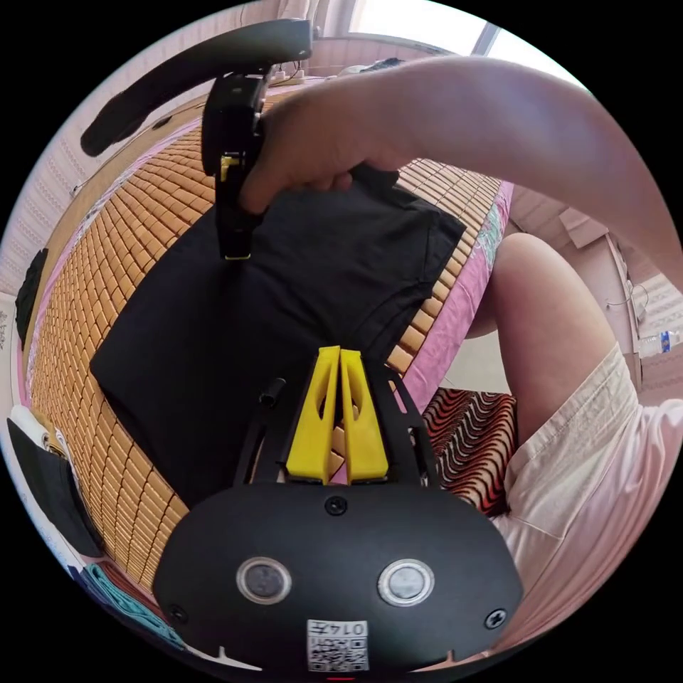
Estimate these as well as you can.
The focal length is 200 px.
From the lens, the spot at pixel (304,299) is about 208mm away.
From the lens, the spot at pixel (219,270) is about 206mm away.
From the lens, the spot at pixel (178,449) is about 163mm away.
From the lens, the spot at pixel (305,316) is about 205mm away.
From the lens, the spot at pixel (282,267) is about 213mm away.
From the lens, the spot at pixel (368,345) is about 207mm away.
